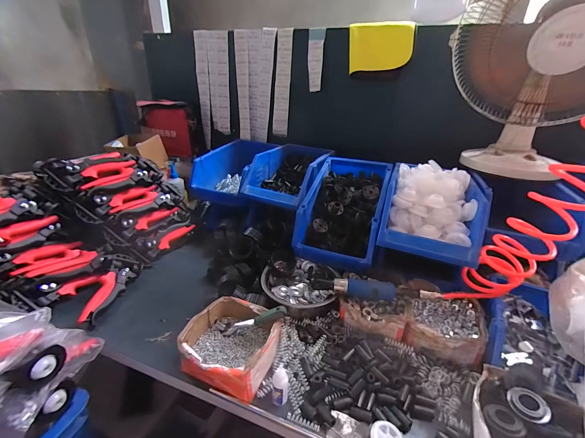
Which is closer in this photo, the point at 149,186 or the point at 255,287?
the point at 255,287

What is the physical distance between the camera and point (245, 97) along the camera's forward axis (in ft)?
3.756

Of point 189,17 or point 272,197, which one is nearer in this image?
point 272,197

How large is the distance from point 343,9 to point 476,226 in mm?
1640

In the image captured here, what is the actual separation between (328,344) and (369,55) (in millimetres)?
896

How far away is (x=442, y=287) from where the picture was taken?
665mm

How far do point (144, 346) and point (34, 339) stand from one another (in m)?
0.178

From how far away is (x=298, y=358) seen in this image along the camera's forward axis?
521 mm

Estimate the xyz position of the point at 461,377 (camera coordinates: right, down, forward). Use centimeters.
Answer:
(30.4, 28.7, 49.6)

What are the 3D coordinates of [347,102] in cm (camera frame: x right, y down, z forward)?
(21.1, -44.7, 104.8)

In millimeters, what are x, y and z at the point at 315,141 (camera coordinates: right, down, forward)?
(96, -324, 1149)

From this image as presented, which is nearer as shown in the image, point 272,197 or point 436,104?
point 272,197

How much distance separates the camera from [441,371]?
505 mm

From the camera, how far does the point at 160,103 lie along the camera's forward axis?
1.135 m

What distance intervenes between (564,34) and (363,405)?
82.8cm

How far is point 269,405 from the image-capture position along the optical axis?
0.461 metres

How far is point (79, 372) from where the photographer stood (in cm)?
53.1

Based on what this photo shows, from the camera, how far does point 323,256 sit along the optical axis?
2.284 feet

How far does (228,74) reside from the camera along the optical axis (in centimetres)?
116.2

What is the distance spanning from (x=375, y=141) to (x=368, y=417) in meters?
0.962

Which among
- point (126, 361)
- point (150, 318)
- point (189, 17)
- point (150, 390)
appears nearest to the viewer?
point (126, 361)

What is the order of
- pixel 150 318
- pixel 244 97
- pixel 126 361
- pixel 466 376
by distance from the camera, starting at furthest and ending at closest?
pixel 244 97 > pixel 150 318 > pixel 126 361 > pixel 466 376

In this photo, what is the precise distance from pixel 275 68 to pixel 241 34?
0.633 ft
